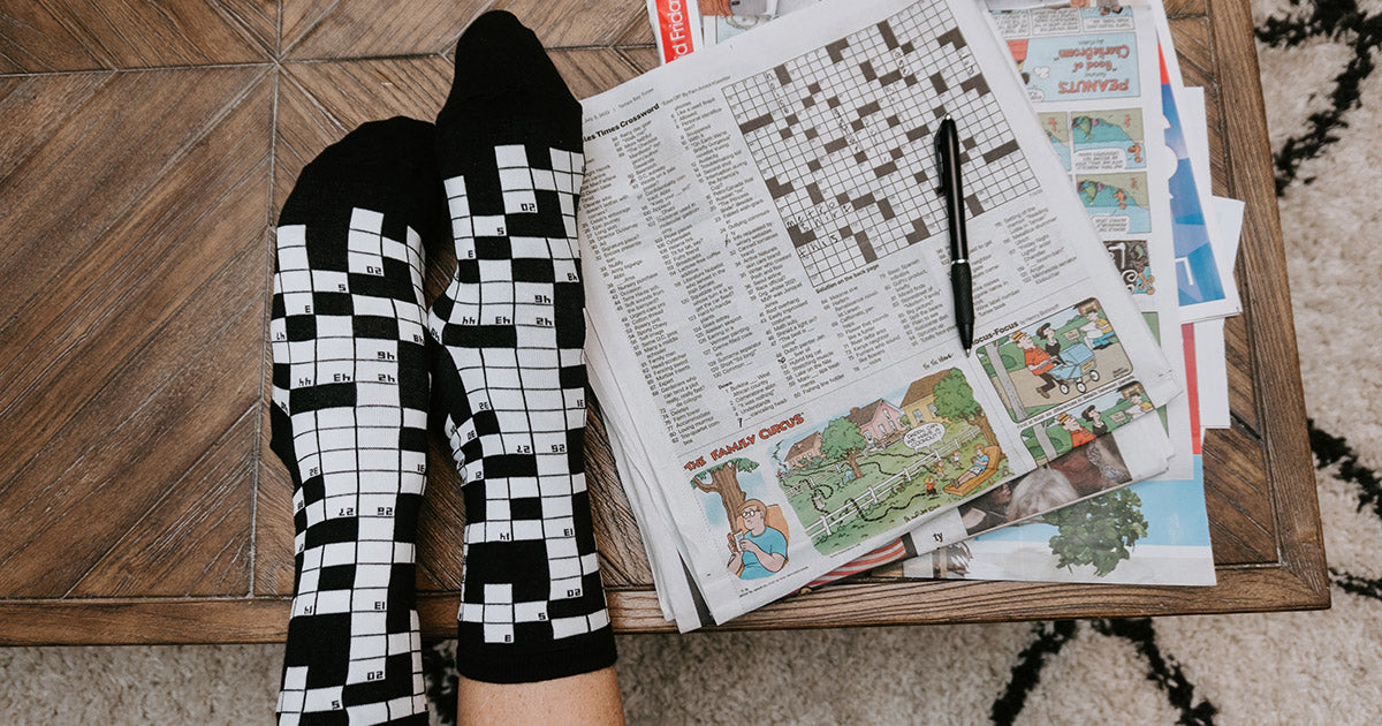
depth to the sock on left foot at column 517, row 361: 20.6 inches.
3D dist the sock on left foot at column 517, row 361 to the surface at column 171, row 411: 8.1 inches.
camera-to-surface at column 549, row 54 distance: 21.3 inches.
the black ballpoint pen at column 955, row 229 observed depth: 20.0 inches.
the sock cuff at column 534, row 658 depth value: 19.3 inches.
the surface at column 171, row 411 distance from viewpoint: 20.5 inches.
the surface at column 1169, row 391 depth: 19.7 inches.
